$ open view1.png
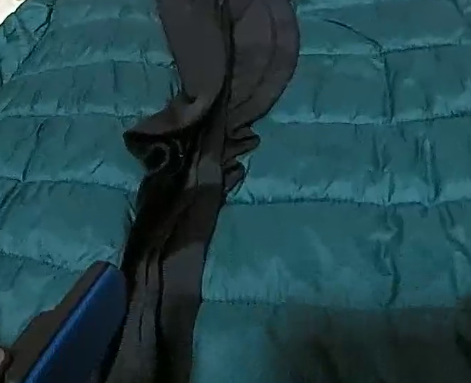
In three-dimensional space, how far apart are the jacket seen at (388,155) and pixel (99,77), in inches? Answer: The estimated distance from pixel (99,77) to the jacket seen at (388,155) is 7.5 inches.
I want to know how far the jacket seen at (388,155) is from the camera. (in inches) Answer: The jacket seen at (388,155) is at a depth of 7.3 inches.
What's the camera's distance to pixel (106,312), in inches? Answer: Pixel (106,312) lies at roughly 4.2 inches from the camera.
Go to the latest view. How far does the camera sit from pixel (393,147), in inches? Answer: Seen from the camera, pixel (393,147) lies at a depth of 7.4 inches.
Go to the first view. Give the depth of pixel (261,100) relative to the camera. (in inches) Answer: The photo places pixel (261,100) at a depth of 8.7 inches.
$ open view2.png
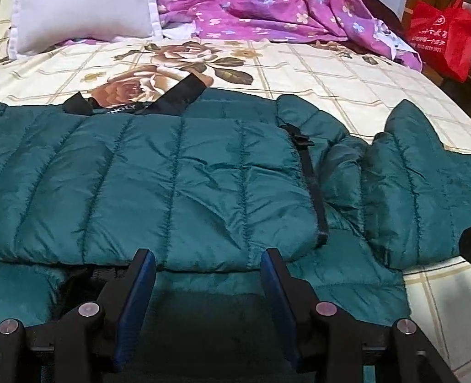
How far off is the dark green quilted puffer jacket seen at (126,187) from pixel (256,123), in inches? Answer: As the crow flies, pixel (256,123) to the dark green quilted puffer jacket seen at (126,187) is 4.9 inches.
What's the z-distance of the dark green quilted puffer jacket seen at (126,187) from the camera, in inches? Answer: The dark green quilted puffer jacket seen at (126,187) appears at a camera distance of 6.9 inches.
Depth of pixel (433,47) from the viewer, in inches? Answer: Relative to the camera, pixel (433,47) sits at a depth of 30.7 inches.
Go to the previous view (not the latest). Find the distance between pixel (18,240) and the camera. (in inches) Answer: The distance from the camera to pixel (18,240) is 7.6 inches.
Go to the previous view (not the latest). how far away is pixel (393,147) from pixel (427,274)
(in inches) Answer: The Euclidean distance from pixel (427,274) to pixel (393,147) measures 2.7 inches.
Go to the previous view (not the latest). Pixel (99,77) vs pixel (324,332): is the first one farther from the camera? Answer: yes
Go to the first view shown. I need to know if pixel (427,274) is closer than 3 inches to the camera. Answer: no
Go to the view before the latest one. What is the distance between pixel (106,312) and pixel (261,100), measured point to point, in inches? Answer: The estimated distance from pixel (261,100) to pixel (106,312) is 5.8 inches.
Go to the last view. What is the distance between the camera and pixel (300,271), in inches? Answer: The camera depth at pixel (300,271) is 6.8 inches.
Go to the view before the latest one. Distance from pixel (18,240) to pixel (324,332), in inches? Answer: The real-world distance between pixel (324,332) and pixel (18,240) is approximately 5.8 inches.
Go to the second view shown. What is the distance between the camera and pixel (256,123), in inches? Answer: Pixel (256,123) appears at a camera distance of 9.5 inches.
